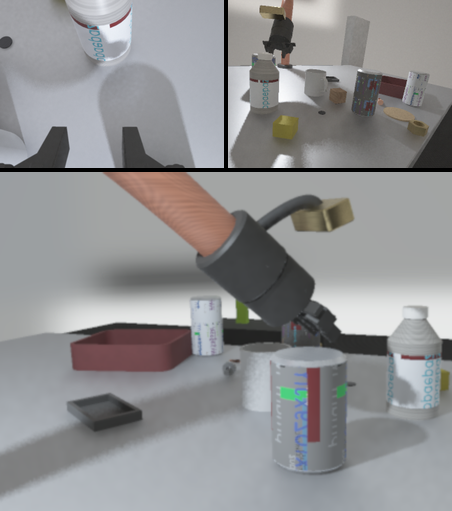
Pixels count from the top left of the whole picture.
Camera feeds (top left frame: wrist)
After a 6 centimeters push forward along its pointing axis, is the end effector still shy of the bottle at pixel x=103, y=29? Reply YES or NO.
Answer:
YES
Is the coin at pixel x=5, y=42 still farther away than 30 centimeters along the line the tool tip is pointing? Reply YES or NO.
Answer:
NO
Could you work out how far sideways the hand needs to shift to line up with the coin at pixel x=5, y=42?
Answer:
13.9 centimeters to the left
Tell me the horizontal and vertical moves to align the end effector with the bottle at pixel x=103, y=29.
Answer:
0.1 centimeters to the right; 3.5 centimeters up
